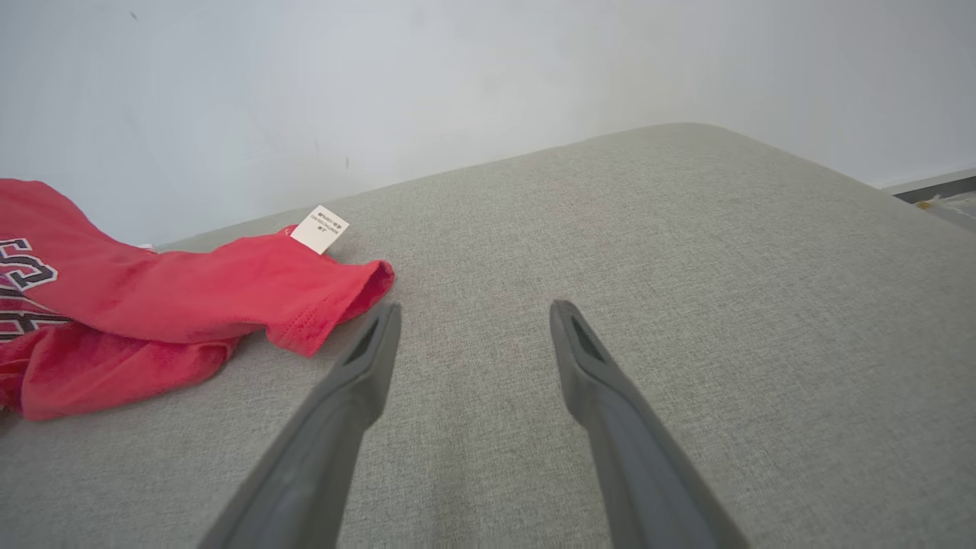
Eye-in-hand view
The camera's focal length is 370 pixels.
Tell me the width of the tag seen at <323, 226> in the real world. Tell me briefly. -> Width-wise, the tag seen at <323, 226> comes in at 0.030 m.
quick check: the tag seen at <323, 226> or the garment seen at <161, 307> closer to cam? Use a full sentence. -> Between the tag seen at <323, 226> and the garment seen at <161, 307>, the one that comes first in depth is the garment.
